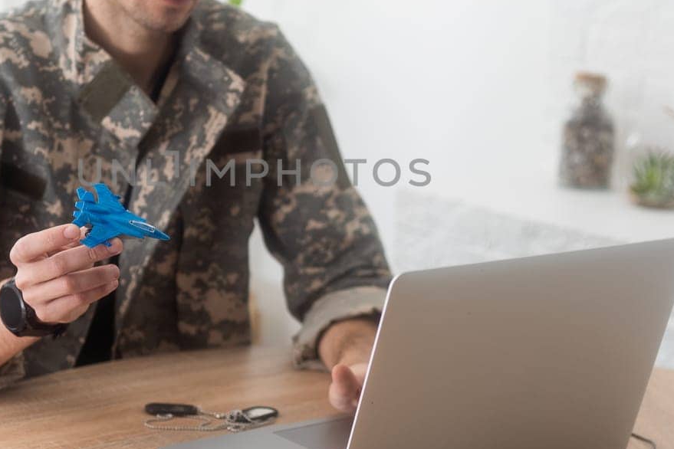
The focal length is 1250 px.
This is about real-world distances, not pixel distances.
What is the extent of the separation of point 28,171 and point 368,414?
80 cm

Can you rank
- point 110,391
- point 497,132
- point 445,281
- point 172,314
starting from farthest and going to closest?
point 497,132 > point 172,314 > point 110,391 > point 445,281

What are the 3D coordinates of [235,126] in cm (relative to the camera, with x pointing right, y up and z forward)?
(-15, 14, 182)

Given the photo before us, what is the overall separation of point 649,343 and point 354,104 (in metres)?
1.96

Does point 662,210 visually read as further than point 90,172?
Yes

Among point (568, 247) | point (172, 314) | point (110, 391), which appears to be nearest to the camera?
point (110, 391)

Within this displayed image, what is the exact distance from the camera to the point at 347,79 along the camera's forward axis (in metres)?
3.14

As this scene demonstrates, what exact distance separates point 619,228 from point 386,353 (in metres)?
1.40

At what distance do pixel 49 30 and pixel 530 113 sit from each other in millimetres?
1333

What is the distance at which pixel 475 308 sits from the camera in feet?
3.50

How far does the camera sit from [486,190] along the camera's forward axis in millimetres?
2644

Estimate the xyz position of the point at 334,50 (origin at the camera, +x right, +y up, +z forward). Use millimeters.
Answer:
(-6, 437, 3149)

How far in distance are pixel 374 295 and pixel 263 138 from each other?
0.31m

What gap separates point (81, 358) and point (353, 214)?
1.45 feet

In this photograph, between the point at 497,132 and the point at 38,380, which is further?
the point at 497,132

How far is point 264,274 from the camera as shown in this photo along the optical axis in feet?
11.1

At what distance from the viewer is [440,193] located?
262cm

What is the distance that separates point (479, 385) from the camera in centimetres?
112

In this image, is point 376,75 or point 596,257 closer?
point 596,257

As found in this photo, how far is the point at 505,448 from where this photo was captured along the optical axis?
3.88ft

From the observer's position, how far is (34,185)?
1.67m

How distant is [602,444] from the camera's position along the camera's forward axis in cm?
127

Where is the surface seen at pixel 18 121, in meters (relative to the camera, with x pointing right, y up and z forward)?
(-0.43, 0.14, 1.66)
